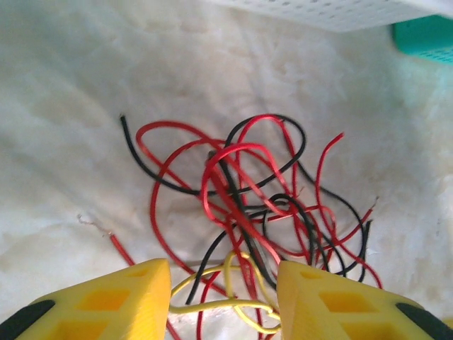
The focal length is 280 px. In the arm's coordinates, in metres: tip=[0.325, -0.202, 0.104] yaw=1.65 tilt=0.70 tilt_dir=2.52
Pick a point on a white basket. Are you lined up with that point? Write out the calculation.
White basket: pixel (338, 15)
Where the gripper would land if lowered straight down: (156, 235)
Offset right in the image ≈ 0.113 m
Offset up in the image ≈ 0.150 m
Image right, in the arm's axes = (cos(yaw), sin(yaw)) = (cos(1.65), sin(1.65)) = (-0.079, 0.997)
Image up, in the arm's axes = (-sin(yaw), cos(yaw)) = (-0.997, -0.079)
Move = offset right · image right + offset up · image up = 0.113 · (-0.079, 0.997) + 0.150 · (-0.997, -0.079) = (-0.158, 0.101) m
New position = tip + move = (0.325, -0.202) + (-0.158, 0.101) = (0.167, -0.101) m
Length of the move = √((-0.158)² + 0.101²) = 0.188 m
Lined up (within 0.02 m)? 0.188 ≥ 0.02, so no
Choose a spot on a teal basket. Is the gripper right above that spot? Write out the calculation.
Teal basket: pixel (425, 38)
Where the gripper would land if lowered straight down: (156, 235)
Offset right in the image ≈ 0.229 m
Offset up in the image ≈ 0.164 m
Image right, in the arm's axes = (cos(yaw), sin(yaw)) = (cos(1.65), sin(1.65)) = (-0.079, 0.997)
Image up, in the arm's axes = (-sin(yaw), cos(yaw)) = (-0.997, -0.079)
Move = offset right · image right + offset up · image up = 0.229 · (-0.079, 0.997) + 0.164 · (-0.997, -0.079) = (-0.182, 0.215) m
New position = tip + move = (0.325, -0.202) + (-0.182, 0.215) = (0.143, 0.013) m
Length of the move = √((-0.182)² + 0.215²) = 0.282 m
Lined up (within 0.02 m)? 0.282 ≥ 0.02, so no
